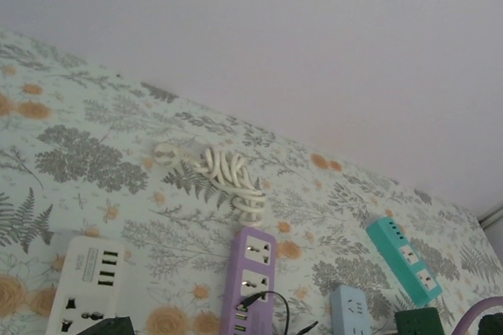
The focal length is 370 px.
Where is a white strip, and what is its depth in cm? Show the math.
Pixel: (88, 293)
Endpoints: (56, 291), (115, 307)
Size in the image = √((115 - 56)² + (307 - 291)²) = 61 px
True size ≈ 5.0 cm
Distance from the camera = focal length · true size / size in the image = 370 · 5.0 / 61 = 30.3 cm
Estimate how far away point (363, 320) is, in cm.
48.0
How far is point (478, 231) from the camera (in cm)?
90.9
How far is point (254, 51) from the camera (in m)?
0.563
